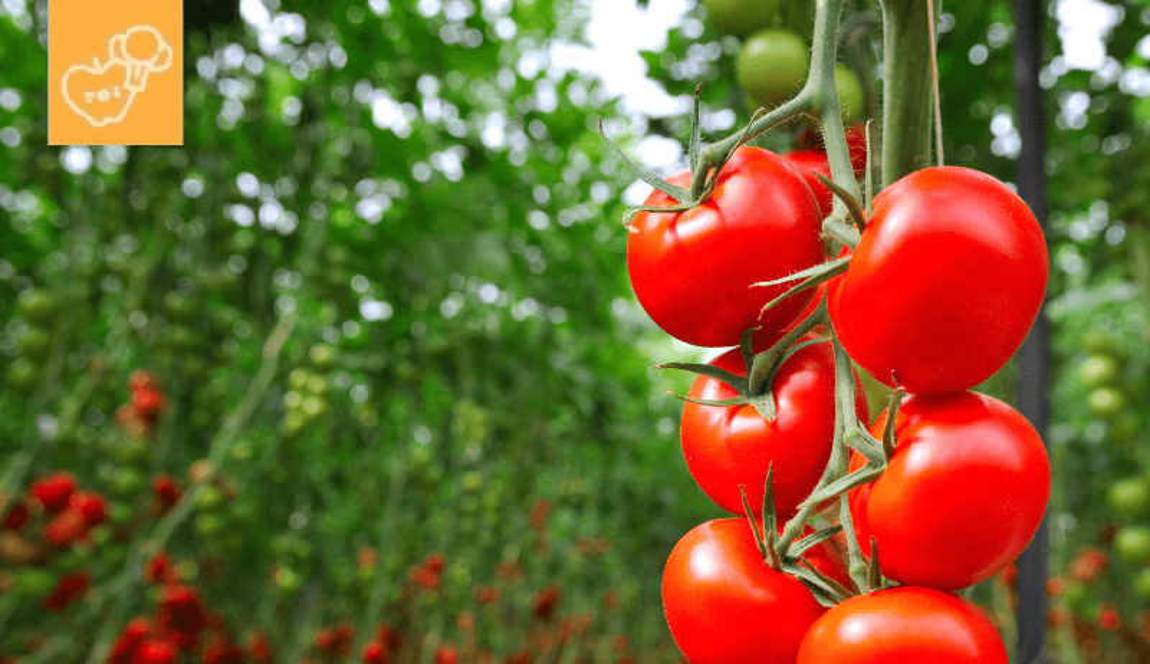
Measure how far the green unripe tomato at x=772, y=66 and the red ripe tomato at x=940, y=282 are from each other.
295 millimeters.
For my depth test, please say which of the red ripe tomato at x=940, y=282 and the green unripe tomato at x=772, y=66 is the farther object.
The green unripe tomato.
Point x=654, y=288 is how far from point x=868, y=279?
87 millimeters.
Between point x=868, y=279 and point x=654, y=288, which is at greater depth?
Point x=654, y=288.
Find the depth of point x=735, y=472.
365 millimeters.
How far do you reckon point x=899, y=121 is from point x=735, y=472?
146 millimeters.
